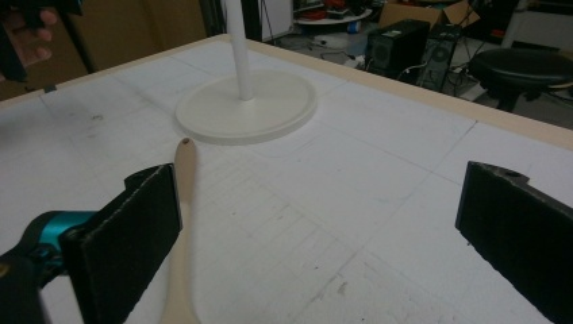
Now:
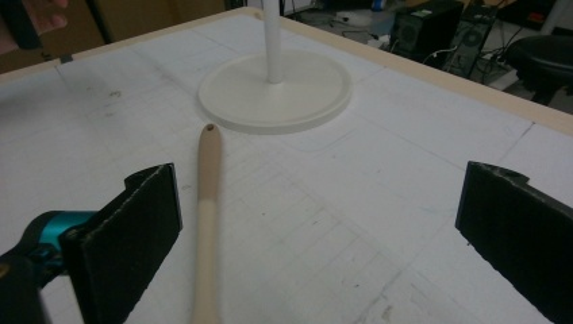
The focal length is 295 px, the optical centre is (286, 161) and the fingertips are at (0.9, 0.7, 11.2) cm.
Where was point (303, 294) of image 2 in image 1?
[268, 279]
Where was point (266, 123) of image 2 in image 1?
[238, 135]
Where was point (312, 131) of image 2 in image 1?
[281, 140]
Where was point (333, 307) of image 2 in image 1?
[294, 287]
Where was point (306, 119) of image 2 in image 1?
[274, 129]
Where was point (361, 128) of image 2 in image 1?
[325, 135]
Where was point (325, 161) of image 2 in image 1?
[291, 164]
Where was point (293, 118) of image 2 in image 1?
[263, 129]
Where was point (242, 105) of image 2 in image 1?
[216, 121]
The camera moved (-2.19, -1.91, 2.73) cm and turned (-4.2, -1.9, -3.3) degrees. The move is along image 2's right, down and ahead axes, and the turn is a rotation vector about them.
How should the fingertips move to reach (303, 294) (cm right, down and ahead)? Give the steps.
In image 1: (268, 279)
Lens distortion: small
Corrected for the turn = (268, 279) rotated by (4.2, 1.9, 3.3) degrees = (272, 254)
Disparity in y = 254 - 294 = -40 px
Pixels from centre = 254 - 161 = 93 px
Depth = (focal length × move down - pixels from centre × move ahead) / disparity = (295 × (-1.91) - 93 × 2.73) / (-40) = (-563.45 - 253.89) / (-40) = -817.34 / (-40) = 20.4 cm
Right of the camera = (x - centre x) × depth / focal length = (303 - 286) × 20.4 / 295 = 1.2 cm
Down from the camera = (y - centre y) × depth / focal length = (294 - 161) × 20.4 / 295 = 9.2 cm
From the fingertips = (right, down, depth) - fingertips = (1.2, 9.2, 20.4) - (0.9, 0.7, 11.2) = (0.3, 8.5, 9.2) cm
If I closed now, would that point be between the fingertips? no
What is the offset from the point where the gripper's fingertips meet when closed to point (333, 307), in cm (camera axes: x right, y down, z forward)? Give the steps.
In image 1: (294, 287)
Lens distortion: small
Corrected for the turn = (294, 287) rotated by (4.2, 1.9, 3.3) degrees = (297, 263)
Disparity in y = 263 - 307 = -44 px
Pixels from centre = 263 - 161 = 102 px
Depth = (focal length × move down - pixels from centre × move ahead) / disparity = (295 × (-1.91) - 102 × 2.73) / (-44) = (-563.45 - 278.46) / (-44) = -841.91 / (-44) = 19.1 cm
Right of the camera = (x - centre x) × depth / focal length = (333 - 286) × 19.1 / 295 = 3.0 cm
Down from the camera = (y - centre y) × depth / focal length = (307 - 161) × 19.1 / 295 = 9.5 cm
From the fingertips = (right, down, depth) - fingertips = (3.0, 9.5, 19.1) - (0.9, 0.7, 11.2) = (2.1, 8.8, 7.9) cm
If I closed now, would that point be between the fingertips? no
